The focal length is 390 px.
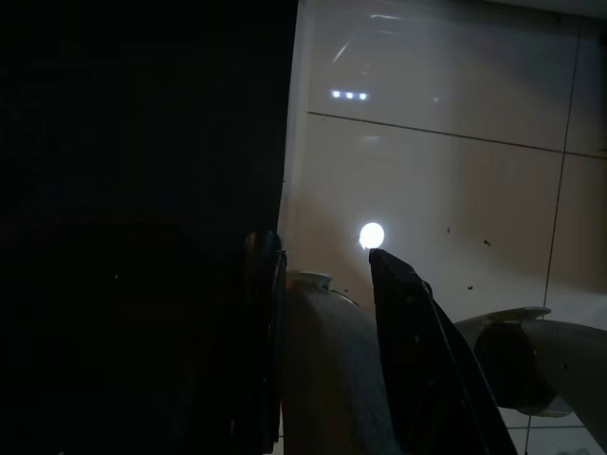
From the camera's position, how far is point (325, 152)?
70.7 cm

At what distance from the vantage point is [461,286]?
0.794 meters

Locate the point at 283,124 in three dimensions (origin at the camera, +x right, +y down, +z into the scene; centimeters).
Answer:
(-4.5, -17.8, 68.0)

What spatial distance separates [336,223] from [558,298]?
0.532 meters

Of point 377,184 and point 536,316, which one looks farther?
point 377,184

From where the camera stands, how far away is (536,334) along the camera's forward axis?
1.102ft

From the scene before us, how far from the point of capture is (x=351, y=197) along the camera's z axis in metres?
0.722

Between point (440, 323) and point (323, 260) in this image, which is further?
point (323, 260)

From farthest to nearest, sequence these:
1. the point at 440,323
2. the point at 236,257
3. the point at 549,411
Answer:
the point at 236,257 > the point at 549,411 > the point at 440,323

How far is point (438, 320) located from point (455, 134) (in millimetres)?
763

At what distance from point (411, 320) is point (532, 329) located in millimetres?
326

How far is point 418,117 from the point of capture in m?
0.741

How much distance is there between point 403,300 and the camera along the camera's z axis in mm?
85

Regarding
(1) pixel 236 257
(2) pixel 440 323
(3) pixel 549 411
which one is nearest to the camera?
(2) pixel 440 323

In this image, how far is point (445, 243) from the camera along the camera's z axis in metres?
0.775

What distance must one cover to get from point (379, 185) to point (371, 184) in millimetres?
17

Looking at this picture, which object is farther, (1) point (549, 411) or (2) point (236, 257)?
(2) point (236, 257)

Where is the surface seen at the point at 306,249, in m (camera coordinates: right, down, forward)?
(-0.003, 0.046, 0.713)

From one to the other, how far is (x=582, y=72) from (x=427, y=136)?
39.5 cm

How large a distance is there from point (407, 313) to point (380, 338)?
0.014 m

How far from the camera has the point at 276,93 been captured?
26.54 inches

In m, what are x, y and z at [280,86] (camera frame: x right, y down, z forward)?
(-0.049, -0.243, 0.675)

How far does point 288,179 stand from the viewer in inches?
27.43
